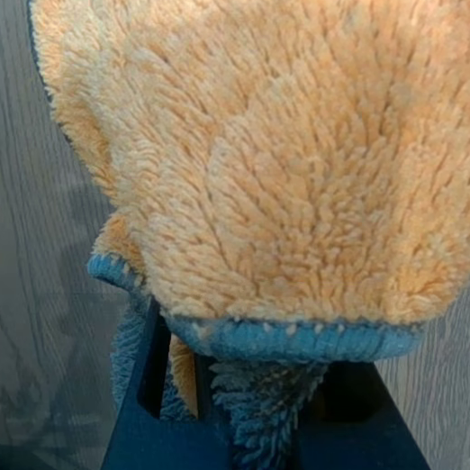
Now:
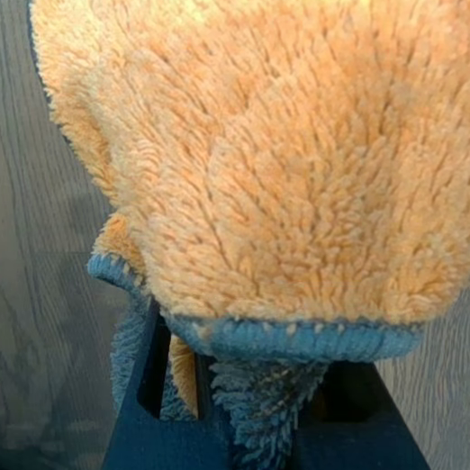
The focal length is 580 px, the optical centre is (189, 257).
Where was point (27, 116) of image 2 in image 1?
[30, 165]
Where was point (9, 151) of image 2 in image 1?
[12, 198]
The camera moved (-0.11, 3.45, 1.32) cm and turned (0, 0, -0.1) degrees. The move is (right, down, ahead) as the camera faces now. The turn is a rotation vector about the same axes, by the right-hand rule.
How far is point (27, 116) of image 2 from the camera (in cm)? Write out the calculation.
Same point in image 1: (30, 165)
Lens distortion: small
With the camera's turn undone = (30, 165) rotated by (0, 0, 0.1) degrees = (30, 165)
Shift in y = 165 - 116 = 49 px
Pixels from centre = 165 - 257 = -92 px
Depth = (focal length * move down - pixels from centre * move ahead) / shift = (580 * 3.45 - (-92) * 1.32) / 49 = (2001 - (-121.44)) / 49 = 2122.44 / 49 = 43.3 cm
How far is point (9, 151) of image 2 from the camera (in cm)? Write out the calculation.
Same point in image 1: (12, 198)
Lens distortion: small
With the camera's turn undone = (12, 198) rotated by (0, 0, 0.1) degrees = (12, 198)
Shift in y = 198 - 151 = 47 px
Pixels from centre = 198 - 257 = -59 px
Depth = (focal length * move down - pixels from centre * move ahead) / shift = (580 * 3.45 - (-59) * 1.32) / 47 = (2001 - (-77.88)) / 47 = 2078.88 / 47 = 44.2 cm
